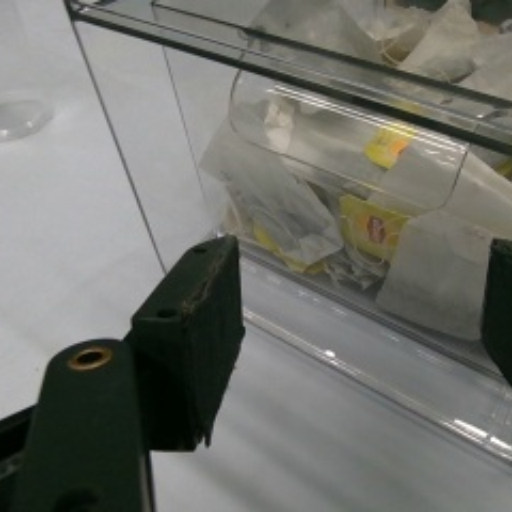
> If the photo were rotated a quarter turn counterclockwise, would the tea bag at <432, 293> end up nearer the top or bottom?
Top
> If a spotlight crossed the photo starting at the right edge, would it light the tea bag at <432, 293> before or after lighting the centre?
Before
